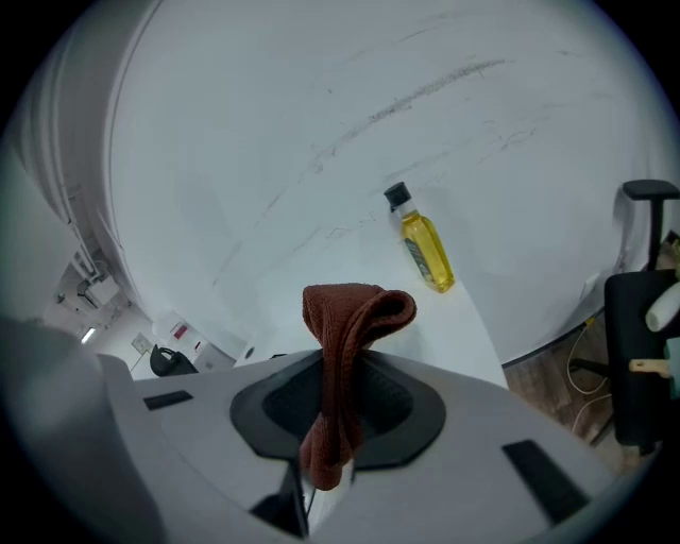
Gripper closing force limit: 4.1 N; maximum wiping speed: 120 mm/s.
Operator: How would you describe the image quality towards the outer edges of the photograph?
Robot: The wide-angle view is strongly distorted, and the corners fade to black.
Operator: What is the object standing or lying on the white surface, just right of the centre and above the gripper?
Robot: A bottle of yellow liquid with a dark cap
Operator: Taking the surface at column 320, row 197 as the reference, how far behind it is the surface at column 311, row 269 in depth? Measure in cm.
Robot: Compared with the surface at column 320, row 197, the surface at column 311, row 269 is farther from the lens by 10.8 cm.
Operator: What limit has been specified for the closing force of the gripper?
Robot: The closing force of the gripper is limited to 4.1 N.
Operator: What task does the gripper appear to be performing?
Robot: The gripper appears to be holding a piece of fabric above a white surface, possibly to wipe it.
